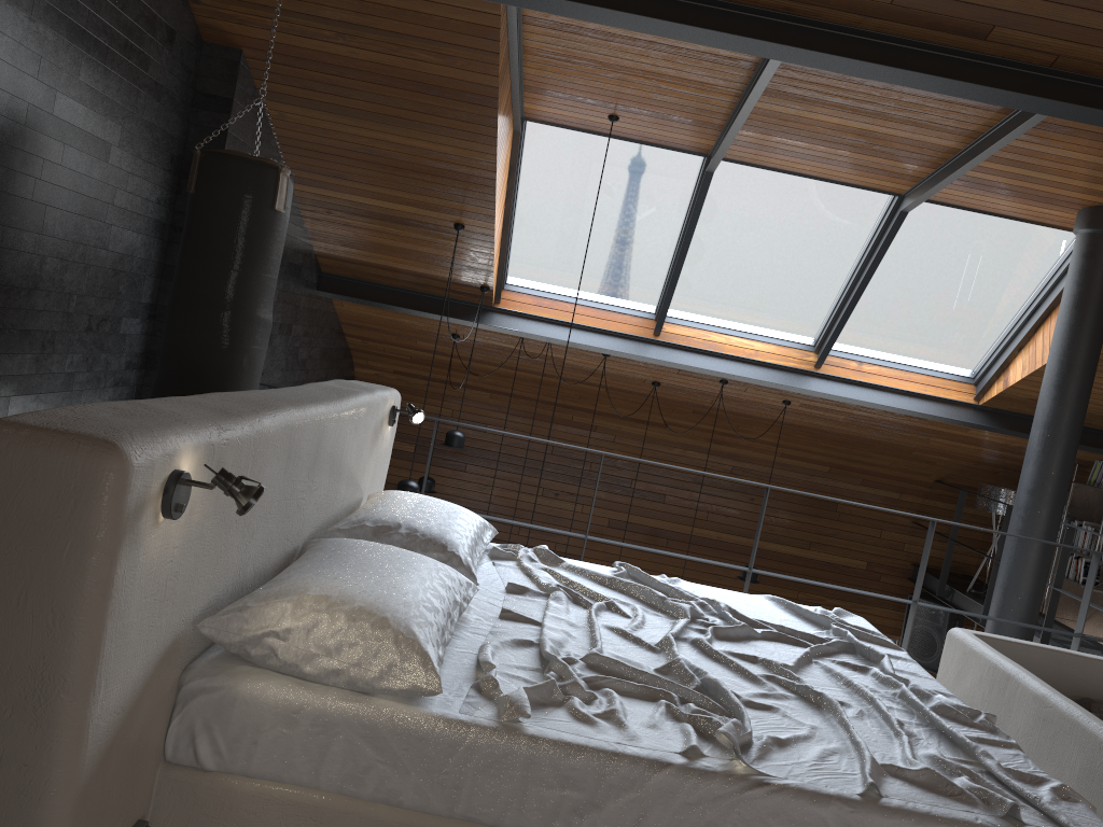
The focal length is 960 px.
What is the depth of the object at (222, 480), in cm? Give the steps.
Opposite edges: (162, 495), (264, 487)
Physical size ~ 17.4 cm
Size in the image = sqrt((264 - 162)**2 + (495 - 487)**2) = 102 px
Distance = focal length * physical size / size in the image = 960 * 17.4 / 102 = 163.8 cm
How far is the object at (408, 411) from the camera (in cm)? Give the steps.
Opposite edges: (388, 415), (424, 413)
Physical size ~ 14.4 cm
Size in the image = sqrt((424 - 388)**2 + (415 - 413)**2) = 36 px
Distance = focal length * physical size / size in the image = 960 * 14.4 / 36 = 384.0 cm
